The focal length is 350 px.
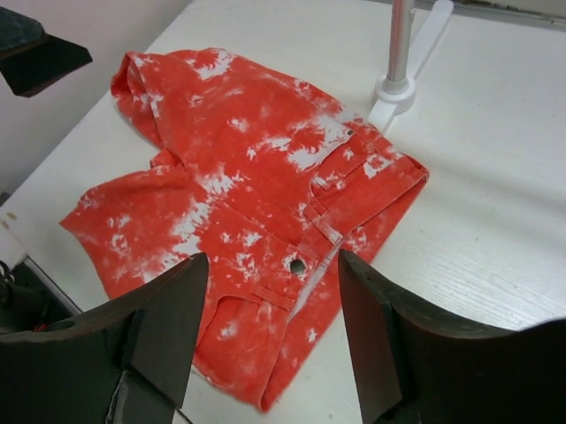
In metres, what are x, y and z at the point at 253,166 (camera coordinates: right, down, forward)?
(-0.044, -0.067, 0.491)

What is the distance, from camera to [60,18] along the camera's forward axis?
0.632m

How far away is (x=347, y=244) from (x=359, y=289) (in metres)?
0.315

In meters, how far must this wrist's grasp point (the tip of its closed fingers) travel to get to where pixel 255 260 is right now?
0.300

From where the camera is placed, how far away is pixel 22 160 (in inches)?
27.33

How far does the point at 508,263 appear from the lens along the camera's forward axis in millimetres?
377

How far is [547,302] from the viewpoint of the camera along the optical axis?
0.351 m

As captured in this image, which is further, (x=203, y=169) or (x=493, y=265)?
(x=203, y=169)

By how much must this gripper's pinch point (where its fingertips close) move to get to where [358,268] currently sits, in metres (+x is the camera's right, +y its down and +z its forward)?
(0.030, -0.001, -0.032)

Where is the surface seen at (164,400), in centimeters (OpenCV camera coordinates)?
(-3.3, 5.0, 9.3)

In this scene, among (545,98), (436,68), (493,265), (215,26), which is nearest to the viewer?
(493,265)

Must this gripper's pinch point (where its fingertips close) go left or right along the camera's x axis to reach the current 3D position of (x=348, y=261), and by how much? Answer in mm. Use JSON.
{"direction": "right", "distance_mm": 29}

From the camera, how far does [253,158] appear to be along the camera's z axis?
0.494 metres

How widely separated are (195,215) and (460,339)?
448 mm

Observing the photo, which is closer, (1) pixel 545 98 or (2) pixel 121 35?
(1) pixel 545 98

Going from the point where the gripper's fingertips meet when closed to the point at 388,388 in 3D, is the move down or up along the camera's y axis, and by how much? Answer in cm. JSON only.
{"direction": "down", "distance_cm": 1.9}

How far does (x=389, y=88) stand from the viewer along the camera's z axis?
47.8 cm

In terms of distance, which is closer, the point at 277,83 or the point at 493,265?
the point at 493,265

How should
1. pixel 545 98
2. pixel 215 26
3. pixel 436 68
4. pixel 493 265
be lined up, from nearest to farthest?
pixel 493 265, pixel 545 98, pixel 436 68, pixel 215 26

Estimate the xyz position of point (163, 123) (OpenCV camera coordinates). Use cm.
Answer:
(-17.9, -13.4, 51.3)

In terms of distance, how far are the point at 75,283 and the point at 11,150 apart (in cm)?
35.1

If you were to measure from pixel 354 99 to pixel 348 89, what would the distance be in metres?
0.022

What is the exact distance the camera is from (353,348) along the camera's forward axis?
116mm

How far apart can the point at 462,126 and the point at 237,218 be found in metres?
0.325

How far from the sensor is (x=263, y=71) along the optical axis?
561 mm

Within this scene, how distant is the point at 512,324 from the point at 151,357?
1.256 feet

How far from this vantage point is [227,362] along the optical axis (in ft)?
1.294
